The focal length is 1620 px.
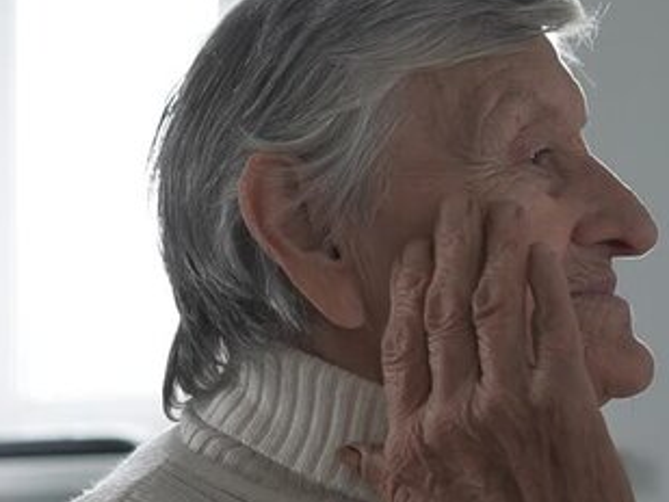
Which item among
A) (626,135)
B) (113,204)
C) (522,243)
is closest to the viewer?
(522,243)

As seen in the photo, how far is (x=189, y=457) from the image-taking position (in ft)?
3.61

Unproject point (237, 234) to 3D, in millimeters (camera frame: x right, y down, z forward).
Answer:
(-68, -11, 1121)

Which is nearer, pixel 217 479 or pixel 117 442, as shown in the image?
pixel 217 479

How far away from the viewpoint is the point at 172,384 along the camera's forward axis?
3.96 ft

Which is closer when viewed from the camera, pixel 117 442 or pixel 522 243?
pixel 522 243

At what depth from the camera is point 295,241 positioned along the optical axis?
110cm

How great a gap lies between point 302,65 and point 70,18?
1.74 meters

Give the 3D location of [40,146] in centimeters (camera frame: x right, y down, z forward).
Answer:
(-50, -18, 274)

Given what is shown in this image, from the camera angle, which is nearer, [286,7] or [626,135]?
[286,7]

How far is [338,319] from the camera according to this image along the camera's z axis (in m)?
1.10

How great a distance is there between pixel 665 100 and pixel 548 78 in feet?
2.90

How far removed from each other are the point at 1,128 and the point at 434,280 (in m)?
1.86

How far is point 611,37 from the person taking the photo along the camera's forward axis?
2.02 m

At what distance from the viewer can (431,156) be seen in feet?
3.59

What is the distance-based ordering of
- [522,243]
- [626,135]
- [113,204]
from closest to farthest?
1. [522,243]
2. [626,135]
3. [113,204]

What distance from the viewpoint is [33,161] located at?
8.99ft

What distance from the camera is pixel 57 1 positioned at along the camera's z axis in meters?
2.76

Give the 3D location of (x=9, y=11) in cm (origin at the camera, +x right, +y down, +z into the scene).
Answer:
(-55, -41, 274)

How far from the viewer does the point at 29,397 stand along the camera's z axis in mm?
2712

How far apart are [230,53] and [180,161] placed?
8cm

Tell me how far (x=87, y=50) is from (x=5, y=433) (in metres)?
0.70

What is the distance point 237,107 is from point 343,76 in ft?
0.27
